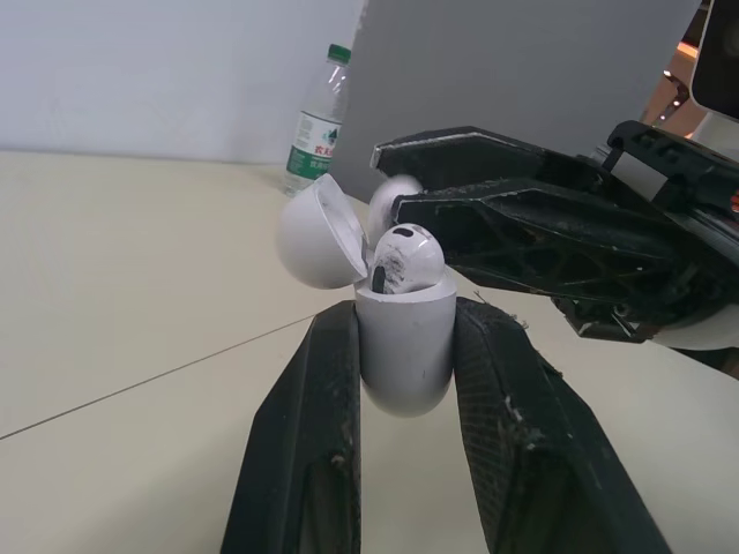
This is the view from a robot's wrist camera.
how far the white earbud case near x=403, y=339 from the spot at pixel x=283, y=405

Best guess: 2.7 cm.

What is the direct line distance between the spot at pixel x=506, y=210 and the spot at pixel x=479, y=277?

About 1.7 cm apart.

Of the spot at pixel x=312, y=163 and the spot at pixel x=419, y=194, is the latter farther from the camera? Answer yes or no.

no

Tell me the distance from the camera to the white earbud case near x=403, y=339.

The white earbud case near x=403, y=339 sits about 8.3 cm away.

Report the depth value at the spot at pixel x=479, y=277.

About 10.2 cm.

